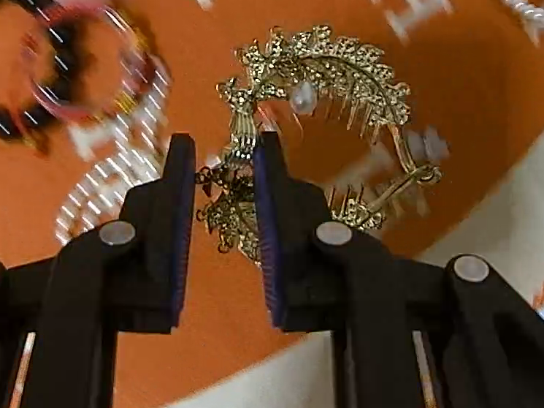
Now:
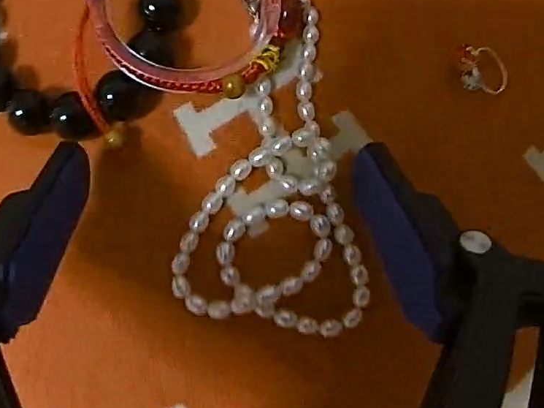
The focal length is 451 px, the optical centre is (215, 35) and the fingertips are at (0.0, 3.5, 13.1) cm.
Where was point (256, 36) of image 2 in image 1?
[125, 87]
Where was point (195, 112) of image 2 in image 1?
[81, 131]
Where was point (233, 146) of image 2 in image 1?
[102, 155]
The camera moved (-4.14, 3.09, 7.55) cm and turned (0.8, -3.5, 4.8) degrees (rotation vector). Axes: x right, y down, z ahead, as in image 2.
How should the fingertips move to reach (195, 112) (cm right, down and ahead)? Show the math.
In image 1: (81, 131)
Lens distortion: too large to triangulate
Depth ≈ 13.6 cm
Right of the camera = (x - centre x) * depth / focal length = (195 - 215) * 13.6 / 451 = -0.6 cm
Down from the camera = (y - centre y) * depth / focal length = (112 - 35) * 13.6 / 451 = 2.3 cm
Offset = (right, down, depth) - fingertips = (-0.6, 2.3, 13.6) - (0.0, 3.5, 13.1) = (-0.6, -1.2, 0.5) cm
If I closed now, would that point be between the fingertips? maybe
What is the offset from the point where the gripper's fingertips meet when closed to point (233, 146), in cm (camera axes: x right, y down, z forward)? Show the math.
In image 1: (102, 155)
Lens distortion: too large to triangulate
Depth ≈ 13.1 cm
Right of the camera = (x - centre x) * depth / focal length = (233 - 215) * 13.1 / 451 = 0.5 cm
Down from the camera = (y - centre y) * depth / focal length = (146 - 35) * 13.1 / 451 = 3.2 cm
Offset = (right, down, depth) - fingertips = (0.5, 3.2, 13.1) - (0.0, 3.5, 13.1) = (0.5, -0.3, 0.0) cm
If I closed now, would that point be between the fingertips? yes
